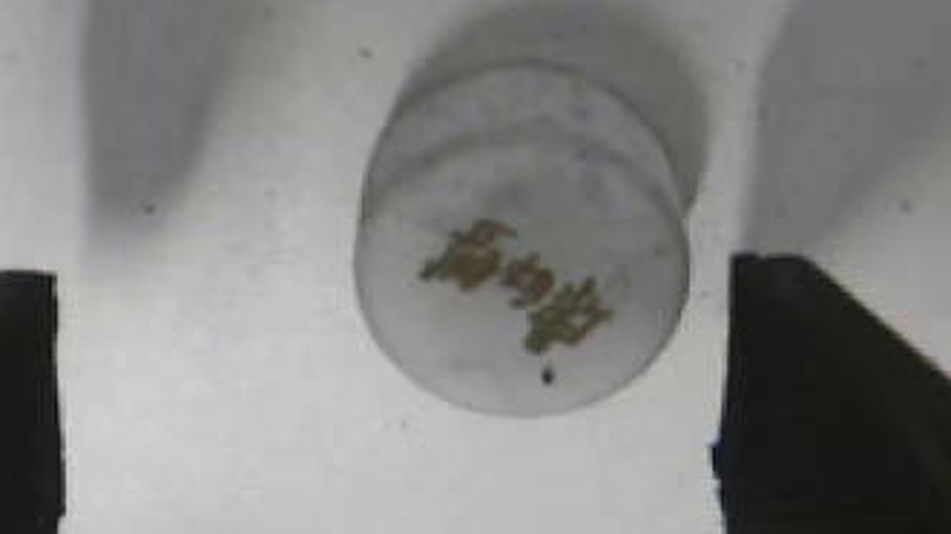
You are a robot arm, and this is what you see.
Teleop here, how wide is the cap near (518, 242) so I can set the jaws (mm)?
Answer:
Probably around 26 millimetres.
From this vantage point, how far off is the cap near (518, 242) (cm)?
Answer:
The camera is 11.2 centimetres from the cap near (518, 242).
